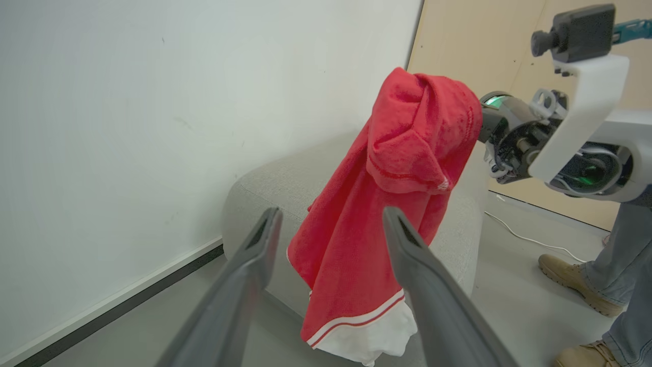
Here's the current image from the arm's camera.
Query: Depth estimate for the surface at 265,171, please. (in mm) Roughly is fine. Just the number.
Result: 622
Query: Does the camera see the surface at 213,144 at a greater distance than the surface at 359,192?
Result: yes
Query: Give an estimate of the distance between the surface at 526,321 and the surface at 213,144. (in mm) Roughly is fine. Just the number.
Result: 1062
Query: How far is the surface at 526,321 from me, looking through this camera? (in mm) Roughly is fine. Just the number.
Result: 747
